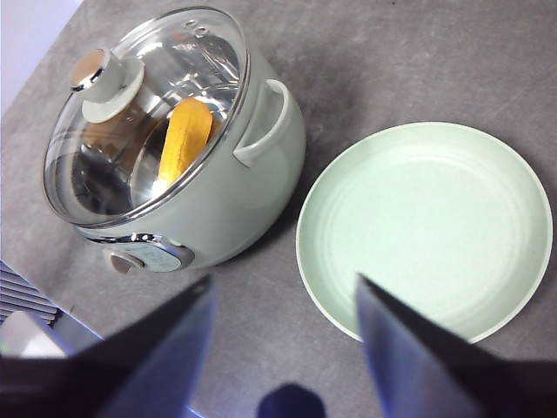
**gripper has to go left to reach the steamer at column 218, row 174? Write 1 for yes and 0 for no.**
1

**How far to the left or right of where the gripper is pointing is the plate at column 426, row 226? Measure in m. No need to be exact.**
0.12 meters right.

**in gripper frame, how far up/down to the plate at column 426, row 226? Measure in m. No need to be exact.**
0.07 meters down.

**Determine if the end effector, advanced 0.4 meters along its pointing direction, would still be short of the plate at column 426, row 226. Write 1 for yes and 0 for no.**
0

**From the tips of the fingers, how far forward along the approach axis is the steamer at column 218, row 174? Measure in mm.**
~189 millimeters.

